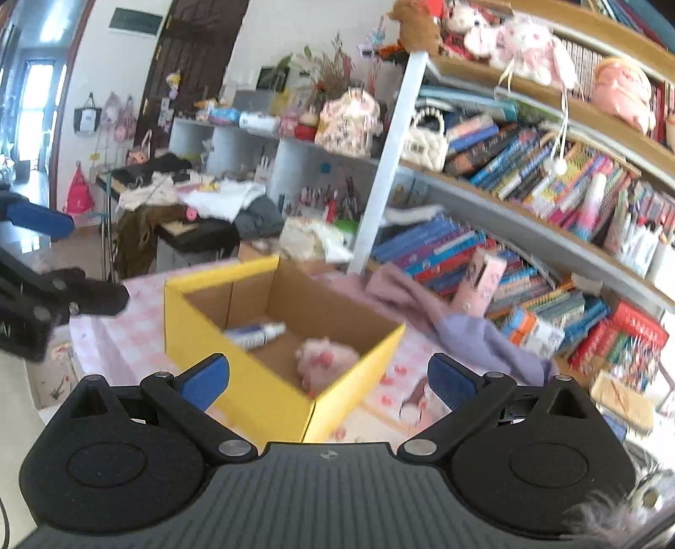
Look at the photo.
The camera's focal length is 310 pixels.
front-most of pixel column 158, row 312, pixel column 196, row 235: pixel column 158, row 312
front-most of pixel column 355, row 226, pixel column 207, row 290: pixel column 207, row 290
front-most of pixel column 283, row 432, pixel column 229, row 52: pixel column 283, row 432
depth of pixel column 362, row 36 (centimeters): 90.8
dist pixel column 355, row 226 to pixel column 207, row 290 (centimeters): 60.0
